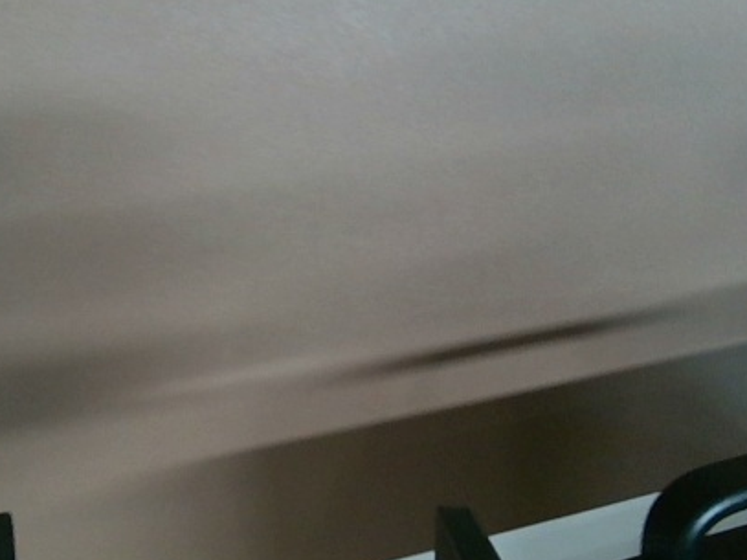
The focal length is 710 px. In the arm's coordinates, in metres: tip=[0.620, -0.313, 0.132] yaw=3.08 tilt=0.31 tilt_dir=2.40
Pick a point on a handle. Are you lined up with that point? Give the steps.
Handle: pixel (705, 494)
Where the gripper would land: (165, 314)
Gap right in the image ≈ 0.133 m
Gap up in the image ≈ -0.015 m
Image right, in the arm's axes = (cos(yaw), sin(yaw)) = (cos(3.08), sin(3.08)) = (-0.998, 0.062)
Image up, in the arm's axes = (-sin(yaw), cos(yaw)) = (-0.062, -0.998)
Move = gap right × image right + gap up × image up = 0.133 × (-0.998, 0.062) + (-0.015) × (-0.062, -0.998) = (-0.132, 0.023) m
Target = tip + move = (0.620, -0.313) + (-0.132, 0.023) = (0.488, -0.290) m
Distance to move = √((-0.132)² + 0.023²) = 0.134 m
Lined up (within 0.02 m)? 0.134 ≥ 0.02, so no
